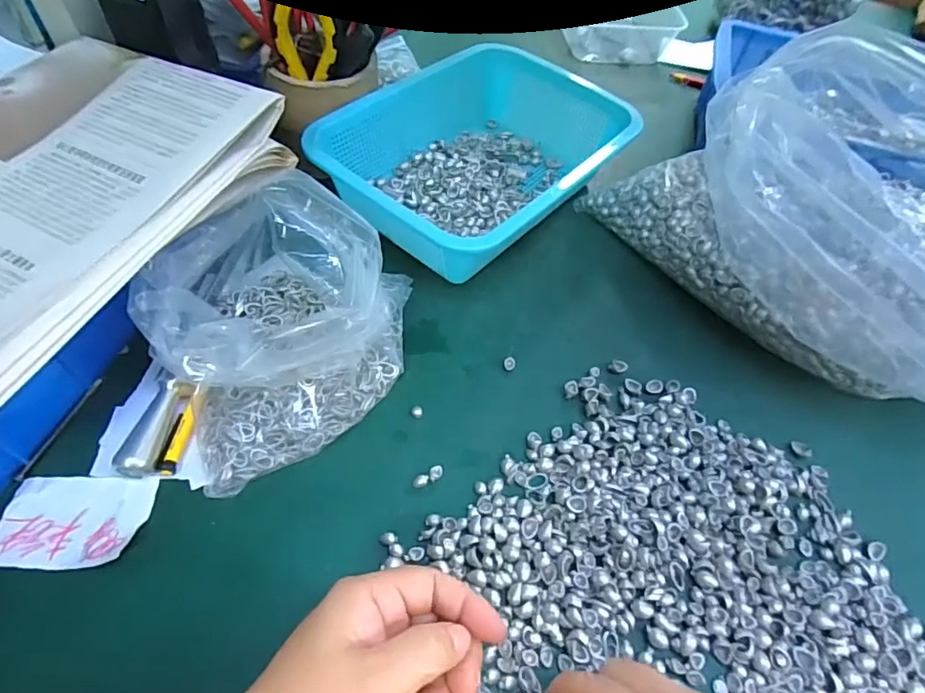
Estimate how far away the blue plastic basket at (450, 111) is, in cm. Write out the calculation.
Edges: (366, 221), (559, 66)
Actual size ≈ 22.9 cm
Size in pixels = √((559 − 366)² + (221 − 66)²) = 248 px
Focal length ≈ 530 px
Depth = focal length × actual size ÷ size in pixels = 530 × 22.9 ÷ 248 = 48.9 cm
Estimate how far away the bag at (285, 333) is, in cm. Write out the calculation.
Edges: (196, 428), (409, 285)
Actual size ≈ 17.1 cm
Size in pixels = √((409 − 196)² + (428 − 285)²) = 257 px
Depth = focal length × actual size ÷ size in pixels = 530 × 17.1 ÷ 257 = 35.3 cm
